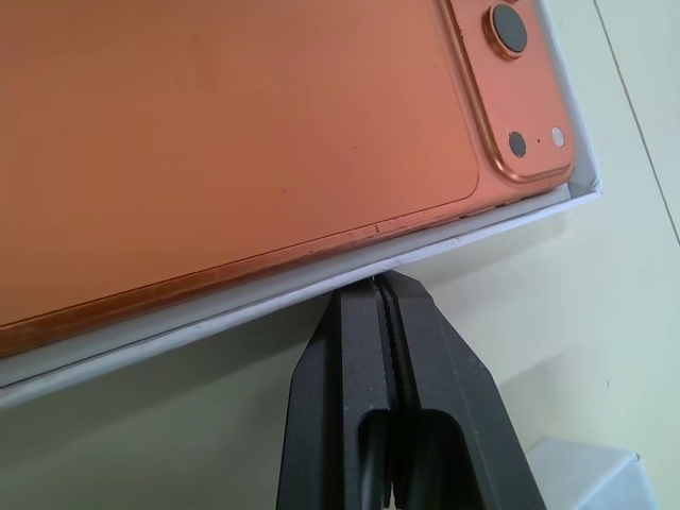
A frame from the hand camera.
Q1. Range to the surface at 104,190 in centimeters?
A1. Somewhere near 7 cm.

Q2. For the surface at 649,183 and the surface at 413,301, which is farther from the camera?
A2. The farther one is the surface at 649,183.

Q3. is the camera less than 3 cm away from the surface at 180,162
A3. Nope

